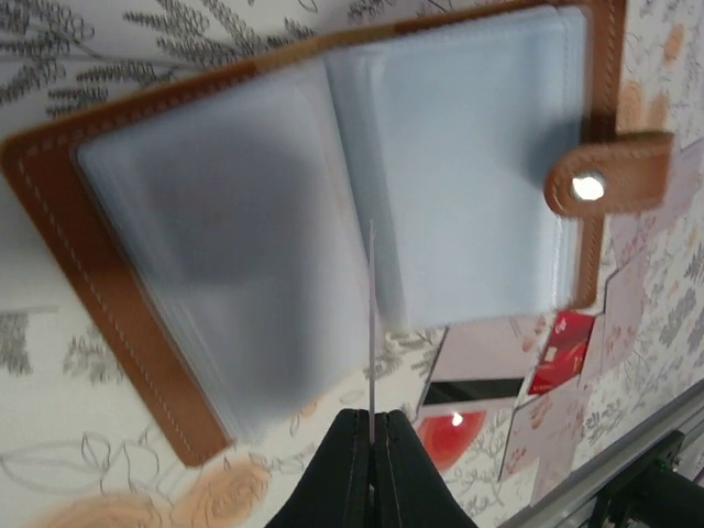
The depth at the surface at <591, 42> is 11.9cm.
The camera sees the surface at <680, 254> at a depth of 37.3cm.
In this image, the depth of the surface at <459, 219> is roughly 14.6cm.
In camera coordinates, the surface at <537, 176> has a depth of 14.0cm.
